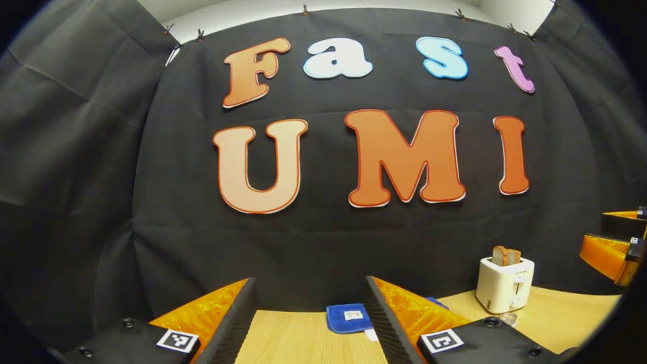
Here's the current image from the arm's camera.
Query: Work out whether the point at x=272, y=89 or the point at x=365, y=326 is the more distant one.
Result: The point at x=272, y=89.
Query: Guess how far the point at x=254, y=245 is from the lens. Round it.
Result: The depth is 65 centimetres.
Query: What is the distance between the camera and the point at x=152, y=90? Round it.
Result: 65 centimetres from the camera.
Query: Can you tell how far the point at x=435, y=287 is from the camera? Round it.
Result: Looks like 61 centimetres.
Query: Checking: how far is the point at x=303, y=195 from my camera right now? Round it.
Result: About 66 centimetres.
